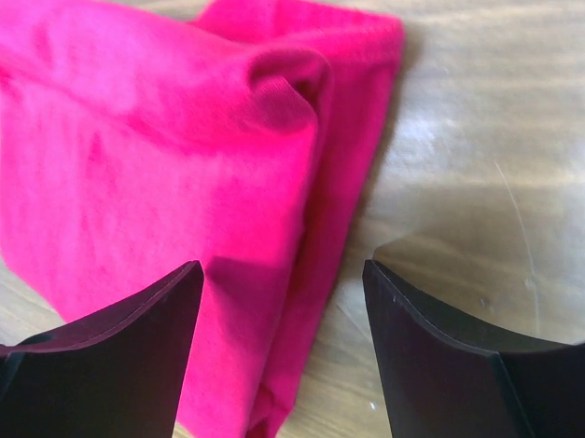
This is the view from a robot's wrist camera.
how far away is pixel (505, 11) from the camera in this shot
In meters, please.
0.110 m from the camera.
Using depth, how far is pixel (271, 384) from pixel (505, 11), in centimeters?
16.9 cm
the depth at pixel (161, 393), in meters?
The camera is 0.105 m from pixel (161, 393).
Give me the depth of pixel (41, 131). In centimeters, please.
Looks like 21.4 cm.
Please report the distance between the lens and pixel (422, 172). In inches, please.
It's roughly 5.2 in from the lens.
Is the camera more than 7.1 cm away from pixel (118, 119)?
Yes.
